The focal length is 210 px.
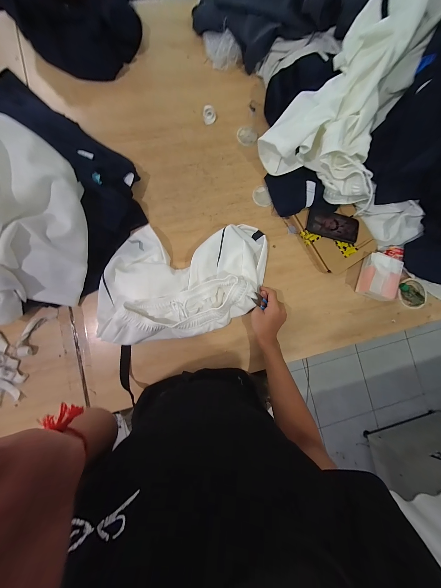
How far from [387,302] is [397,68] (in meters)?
0.585

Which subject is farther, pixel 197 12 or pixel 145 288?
pixel 197 12

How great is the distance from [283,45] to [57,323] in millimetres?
1027

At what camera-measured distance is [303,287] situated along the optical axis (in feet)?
2.012

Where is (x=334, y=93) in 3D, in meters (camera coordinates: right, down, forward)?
(0.272, -0.477, 0.488)

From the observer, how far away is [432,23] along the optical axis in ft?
1.488

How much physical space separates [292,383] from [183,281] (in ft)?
1.236

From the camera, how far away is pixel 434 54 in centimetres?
45.4

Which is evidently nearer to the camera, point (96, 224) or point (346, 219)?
point (96, 224)

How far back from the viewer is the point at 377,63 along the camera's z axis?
0.454 m

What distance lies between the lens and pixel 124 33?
1.956 feet

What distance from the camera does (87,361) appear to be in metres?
0.546

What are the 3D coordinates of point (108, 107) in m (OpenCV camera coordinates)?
(-0.332, -0.551, 0.608)

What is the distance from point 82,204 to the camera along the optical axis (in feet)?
1.515

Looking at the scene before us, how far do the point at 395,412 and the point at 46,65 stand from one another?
2.474 m

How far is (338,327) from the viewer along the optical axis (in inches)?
24.10

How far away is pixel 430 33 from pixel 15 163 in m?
0.929

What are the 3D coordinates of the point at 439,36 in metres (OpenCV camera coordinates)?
(0.486, -0.570, 0.455)

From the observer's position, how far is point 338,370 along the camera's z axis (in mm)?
1470

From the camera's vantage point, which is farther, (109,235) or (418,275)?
(418,275)

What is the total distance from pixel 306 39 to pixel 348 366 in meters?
1.683
